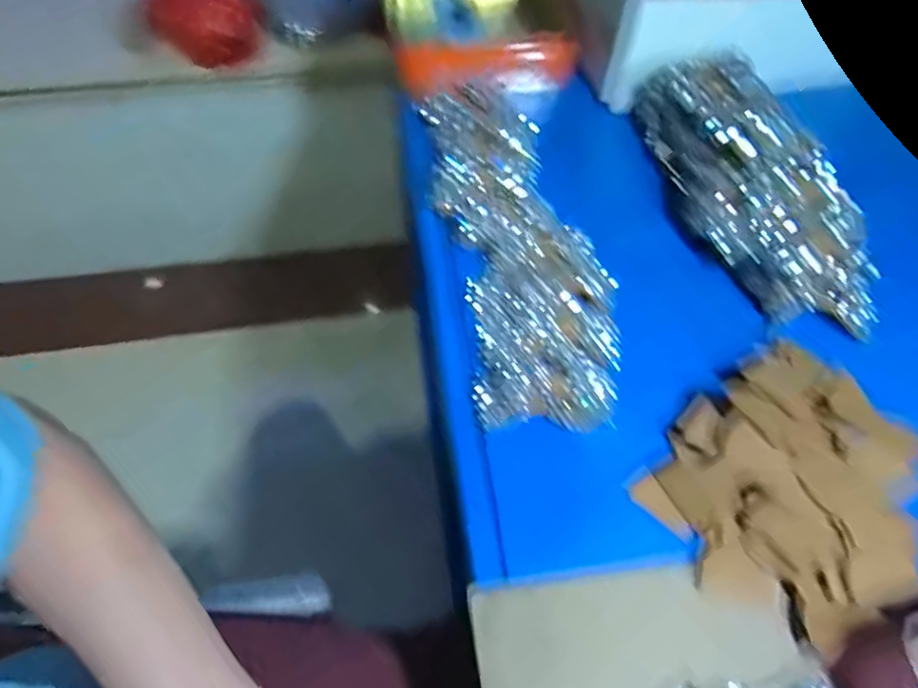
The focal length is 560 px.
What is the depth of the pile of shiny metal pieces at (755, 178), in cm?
51.3
